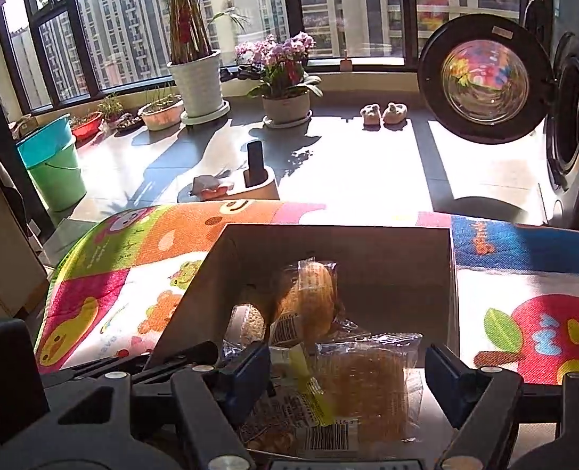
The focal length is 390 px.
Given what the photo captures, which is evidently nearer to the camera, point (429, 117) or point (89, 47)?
point (429, 117)

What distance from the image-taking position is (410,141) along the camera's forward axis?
177.7 centimetres

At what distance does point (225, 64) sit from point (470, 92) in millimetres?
1732

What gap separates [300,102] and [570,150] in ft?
4.586

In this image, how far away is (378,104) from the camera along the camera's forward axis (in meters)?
2.121

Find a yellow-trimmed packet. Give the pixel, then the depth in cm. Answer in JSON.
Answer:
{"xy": [295, 400], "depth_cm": 23.7}

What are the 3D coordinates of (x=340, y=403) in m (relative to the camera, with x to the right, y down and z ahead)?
(0.030, 0.105, 0.231)

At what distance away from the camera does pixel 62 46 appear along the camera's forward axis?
2938mm

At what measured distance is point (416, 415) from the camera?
0.742ft

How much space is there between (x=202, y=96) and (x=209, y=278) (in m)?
2.140

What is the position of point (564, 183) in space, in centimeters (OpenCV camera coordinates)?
(80.7, -16.4, 97.1)

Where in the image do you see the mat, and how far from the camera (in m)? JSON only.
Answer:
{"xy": [527, 317], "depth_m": 0.292}

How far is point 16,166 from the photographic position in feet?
5.103

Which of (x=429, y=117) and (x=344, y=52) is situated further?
(x=344, y=52)

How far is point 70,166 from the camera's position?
6.048ft

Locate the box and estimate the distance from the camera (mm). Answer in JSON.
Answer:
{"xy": [341, 242], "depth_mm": 331}

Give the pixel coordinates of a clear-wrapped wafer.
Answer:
(373, 392)

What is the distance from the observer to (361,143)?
5.970 feet

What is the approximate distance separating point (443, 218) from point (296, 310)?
0.709 feet

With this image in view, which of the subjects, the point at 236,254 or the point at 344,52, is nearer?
the point at 236,254

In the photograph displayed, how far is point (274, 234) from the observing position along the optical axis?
348 mm
